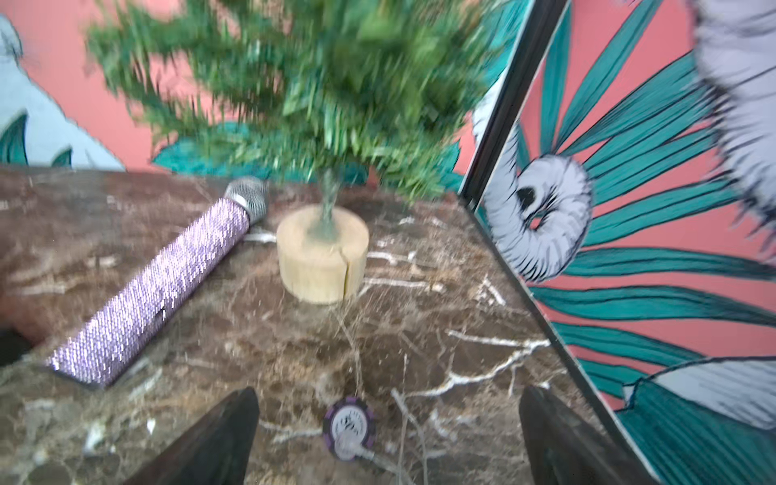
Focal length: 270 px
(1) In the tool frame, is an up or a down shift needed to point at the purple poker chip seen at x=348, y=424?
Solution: In the gripper's own frame, the vertical direction toward the purple poker chip seen at x=348, y=424 is down.
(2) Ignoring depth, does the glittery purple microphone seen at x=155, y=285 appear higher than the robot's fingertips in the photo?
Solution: Yes.
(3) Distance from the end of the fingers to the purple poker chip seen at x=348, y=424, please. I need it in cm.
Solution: That's about 13.8 centimeters.
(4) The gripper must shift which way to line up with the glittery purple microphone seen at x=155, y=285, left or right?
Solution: Hmm, left.
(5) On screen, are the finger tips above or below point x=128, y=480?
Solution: The finger tips appear above point x=128, y=480 in the image.
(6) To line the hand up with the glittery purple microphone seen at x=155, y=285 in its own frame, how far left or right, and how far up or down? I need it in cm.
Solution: The gripper should go 19.3 centimeters to the left and 3.8 centimeters down.
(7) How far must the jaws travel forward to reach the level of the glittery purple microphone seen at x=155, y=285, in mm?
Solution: Around 126 millimeters to go.
